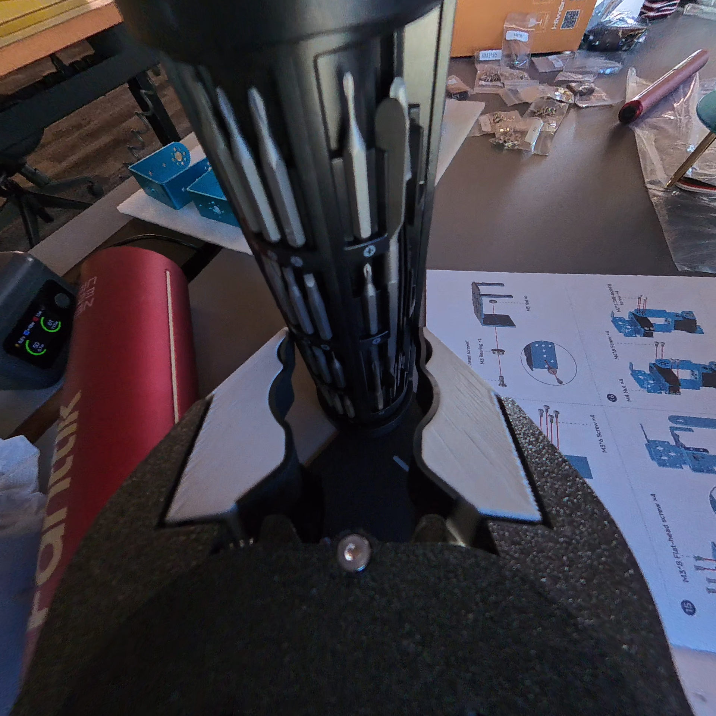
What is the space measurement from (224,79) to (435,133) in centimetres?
4.3

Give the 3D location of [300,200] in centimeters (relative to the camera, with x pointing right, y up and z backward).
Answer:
(-1.2, 3.2, -6.1)

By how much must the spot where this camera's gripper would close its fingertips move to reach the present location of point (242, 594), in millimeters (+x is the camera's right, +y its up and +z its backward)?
(-18, -51, 106)

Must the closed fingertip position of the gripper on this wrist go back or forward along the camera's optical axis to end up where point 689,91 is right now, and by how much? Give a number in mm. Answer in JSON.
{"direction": "forward", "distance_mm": 174}

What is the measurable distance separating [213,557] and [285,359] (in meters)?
0.067

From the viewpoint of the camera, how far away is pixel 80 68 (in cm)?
75.9

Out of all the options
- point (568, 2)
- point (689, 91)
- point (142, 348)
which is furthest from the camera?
point (568, 2)

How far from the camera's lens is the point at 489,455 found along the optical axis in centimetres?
7.4

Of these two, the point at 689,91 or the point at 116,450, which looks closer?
the point at 116,450

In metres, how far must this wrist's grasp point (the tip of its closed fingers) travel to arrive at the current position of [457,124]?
0.326

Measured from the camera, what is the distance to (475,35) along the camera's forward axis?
1.337 feet

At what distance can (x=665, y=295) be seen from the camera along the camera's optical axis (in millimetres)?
210

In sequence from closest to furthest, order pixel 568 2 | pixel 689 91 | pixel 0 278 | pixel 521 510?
pixel 521 510
pixel 0 278
pixel 689 91
pixel 568 2

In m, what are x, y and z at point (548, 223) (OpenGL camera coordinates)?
(0.160, 0.113, -0.253)

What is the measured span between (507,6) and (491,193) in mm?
316

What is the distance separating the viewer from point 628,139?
0.998 ft

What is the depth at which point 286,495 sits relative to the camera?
72 mm

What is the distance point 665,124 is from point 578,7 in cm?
20.9

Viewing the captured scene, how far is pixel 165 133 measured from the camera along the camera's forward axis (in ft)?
3.847

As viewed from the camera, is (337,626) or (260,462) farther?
(260,462)

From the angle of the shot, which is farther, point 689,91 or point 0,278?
point 689,91

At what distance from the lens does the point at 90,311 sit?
161 mm

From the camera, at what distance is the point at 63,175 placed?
182.8cm

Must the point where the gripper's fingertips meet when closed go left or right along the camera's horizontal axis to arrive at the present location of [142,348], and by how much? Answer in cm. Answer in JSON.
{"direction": "left", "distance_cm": 11.1}

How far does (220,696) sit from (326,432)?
0.143m

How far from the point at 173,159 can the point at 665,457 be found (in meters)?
0.468

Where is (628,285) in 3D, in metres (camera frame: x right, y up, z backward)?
(0.195, 0.052, -0.216)
